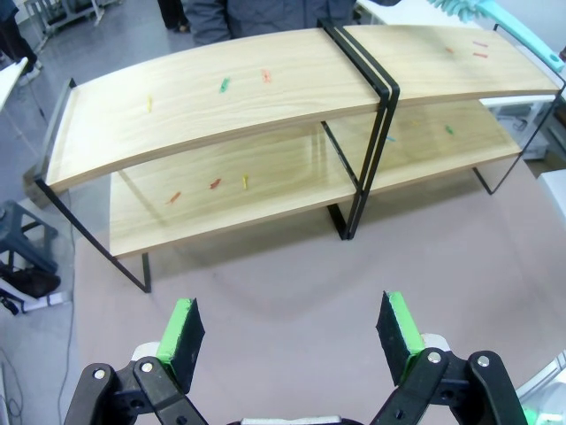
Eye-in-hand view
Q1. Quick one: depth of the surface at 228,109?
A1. Roughly 13.2 inches.

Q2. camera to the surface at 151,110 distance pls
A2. Roughly 13.5 inches.

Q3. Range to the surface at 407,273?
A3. Roughly 23.2 inches.

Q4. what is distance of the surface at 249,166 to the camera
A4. Roughly 20.7 inches.

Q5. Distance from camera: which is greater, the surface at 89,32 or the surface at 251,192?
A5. The surface at 89,32.

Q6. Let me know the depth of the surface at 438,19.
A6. Roughly 45.0 inches.

